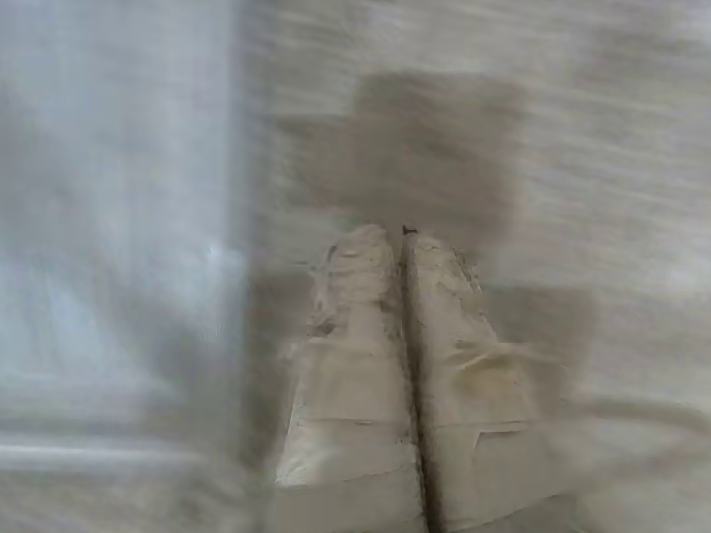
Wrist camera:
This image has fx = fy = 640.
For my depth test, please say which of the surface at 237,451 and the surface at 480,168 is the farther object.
The surface at 237,451 is the more distant one.

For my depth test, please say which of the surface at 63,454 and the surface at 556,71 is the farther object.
The surface at 63,454 is the more distant one.

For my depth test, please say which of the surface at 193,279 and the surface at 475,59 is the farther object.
The surface at 193,279 is the more distant one.

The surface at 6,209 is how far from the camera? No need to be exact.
It's 18 cm away.

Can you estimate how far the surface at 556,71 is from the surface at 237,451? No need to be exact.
Straight line: 16 cm.

